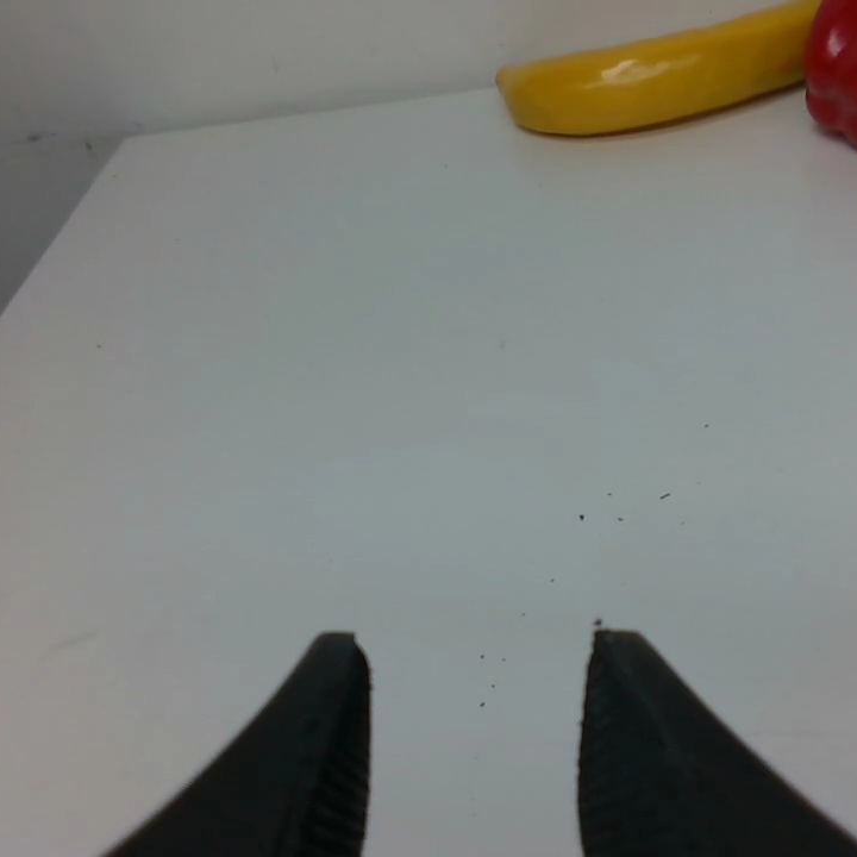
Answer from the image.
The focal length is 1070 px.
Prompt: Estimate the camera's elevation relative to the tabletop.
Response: It's 9.2 in up.

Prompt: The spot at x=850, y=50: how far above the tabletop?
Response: Its height is 1.6 in.

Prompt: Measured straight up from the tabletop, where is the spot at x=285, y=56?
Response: Its height is 1.2 in.

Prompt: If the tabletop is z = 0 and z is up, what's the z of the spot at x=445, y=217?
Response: It's 0.0 in up.

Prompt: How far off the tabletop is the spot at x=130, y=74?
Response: Its height is 1.3 in.

